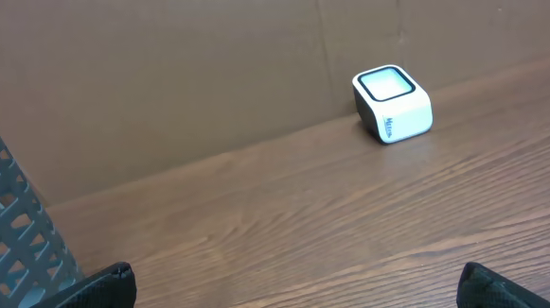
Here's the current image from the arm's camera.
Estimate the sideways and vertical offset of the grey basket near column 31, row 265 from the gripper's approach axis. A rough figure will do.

Left 20 centimetres; down 10 centimetres

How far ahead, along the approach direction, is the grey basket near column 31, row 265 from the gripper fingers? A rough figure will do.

About 11 centimetres

